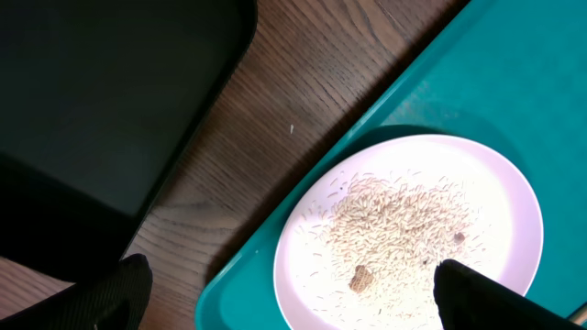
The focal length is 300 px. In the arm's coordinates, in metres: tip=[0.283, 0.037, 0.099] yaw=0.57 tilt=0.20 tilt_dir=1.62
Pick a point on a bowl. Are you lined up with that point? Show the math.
Bowl: at (435, 155)
Going straight down, the gripper lands at: (278, 171)
Error right in the image ≈ 0.098 m
Error up in the image ≈ 0.014 m
Image right, in the arm's axes = (cos(yaw), sin(yaw)) = (cos(0.57), sin(0.57)) = (0.842, 0.540)
Image up, in the arm's axes = (-sin(yaw), cos(yaw)) = (-0.540, 0.842)
Move = error right × image right + error up × image up = 0.098 × (0.842, 0.540) + 0.014 × (-0.540, 0.842) = (0.075, 0.065) m
Goal = tip + move = (0.283, 0.037) + (0.075, 0.065) = (0.358, 0.102) m
Distance to move = √(0.075² + 0.065²) = 0.099 m
Lined up (within 0.02 m)? 0.099 ≥ 0.02, so no
